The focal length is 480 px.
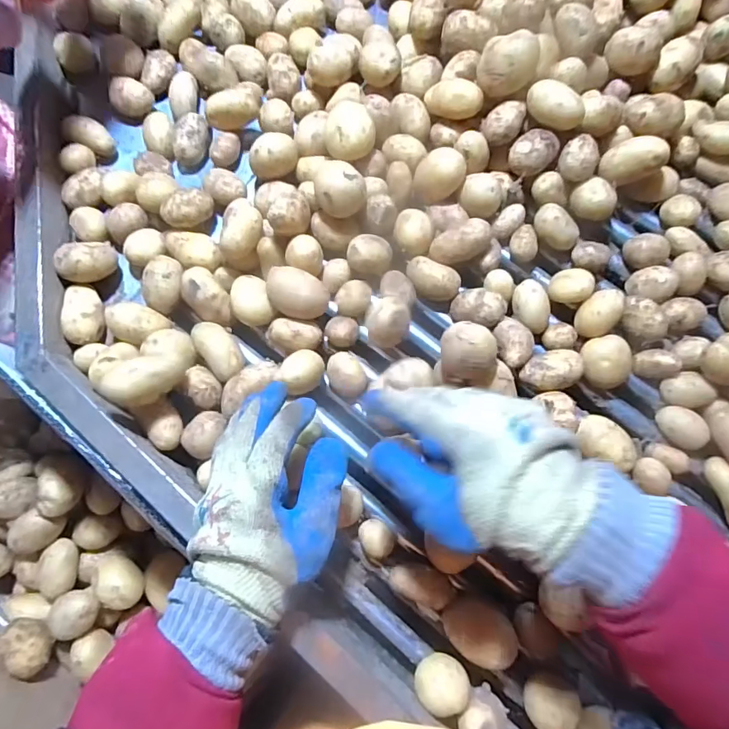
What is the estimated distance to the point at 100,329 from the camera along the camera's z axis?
465 millimetres

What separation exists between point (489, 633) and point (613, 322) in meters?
0.29

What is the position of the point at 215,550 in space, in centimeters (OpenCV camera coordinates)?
(-9.8, 12.2, 31.9)

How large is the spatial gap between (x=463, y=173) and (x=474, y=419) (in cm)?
27.9

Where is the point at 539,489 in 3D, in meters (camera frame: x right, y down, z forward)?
(0.098, 0.070, 0.271)

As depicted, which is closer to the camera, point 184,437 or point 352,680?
point 352,680

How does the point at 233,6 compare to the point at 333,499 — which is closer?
the point at 333,499

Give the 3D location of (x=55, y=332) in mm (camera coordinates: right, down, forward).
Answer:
(-286, -30, 448)

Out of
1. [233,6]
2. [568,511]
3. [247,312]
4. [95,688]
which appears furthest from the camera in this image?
[233,6]

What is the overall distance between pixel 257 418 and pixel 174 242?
22.3 cm

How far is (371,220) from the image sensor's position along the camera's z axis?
1.533ft

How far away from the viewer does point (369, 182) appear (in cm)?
48.4

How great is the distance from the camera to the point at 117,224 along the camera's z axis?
1.580 feet

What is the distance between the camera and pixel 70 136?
0.51m

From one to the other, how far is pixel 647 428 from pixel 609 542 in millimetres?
236

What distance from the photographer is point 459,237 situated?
0.45 metres

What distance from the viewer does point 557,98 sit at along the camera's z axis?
1.453ft

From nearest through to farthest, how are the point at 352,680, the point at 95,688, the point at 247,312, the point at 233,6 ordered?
the point at 95,688, the point at 352,680, the point at 247,312, the point at 233,6

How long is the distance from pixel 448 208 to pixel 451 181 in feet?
0.08

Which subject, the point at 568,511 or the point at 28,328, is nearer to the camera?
the point at 568,511

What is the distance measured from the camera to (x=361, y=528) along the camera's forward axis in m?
0.42

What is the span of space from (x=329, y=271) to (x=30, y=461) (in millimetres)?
446

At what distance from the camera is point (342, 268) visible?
1.554 ft
